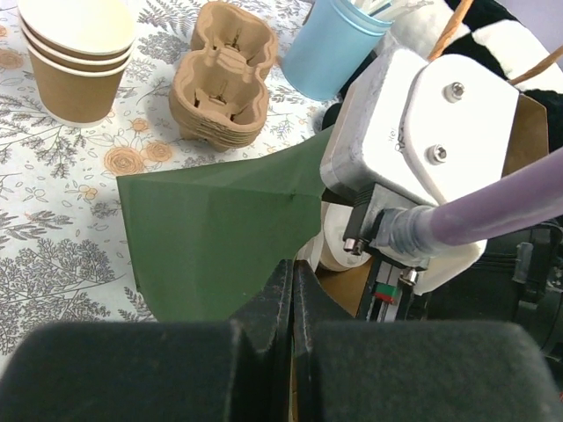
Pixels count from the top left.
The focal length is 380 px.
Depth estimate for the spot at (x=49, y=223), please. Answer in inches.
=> The camera is 13.8in from the spot at (x=49, y=223).
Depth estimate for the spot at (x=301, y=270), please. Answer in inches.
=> The camera is 5.0in from the spot at (x=301, y=270).
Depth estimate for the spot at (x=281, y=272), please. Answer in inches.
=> The camera is 5.0in from the spot at (x=281, y=272).
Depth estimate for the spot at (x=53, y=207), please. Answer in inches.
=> The camera is 14.1in from the spot at (x=53, y=207).
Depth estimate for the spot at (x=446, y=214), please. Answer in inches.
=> The camera is 3.0in from the spot at (x=446, y=214).
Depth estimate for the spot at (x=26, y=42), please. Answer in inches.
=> The camera is 12.7in from the spot at (x=26, y=42).
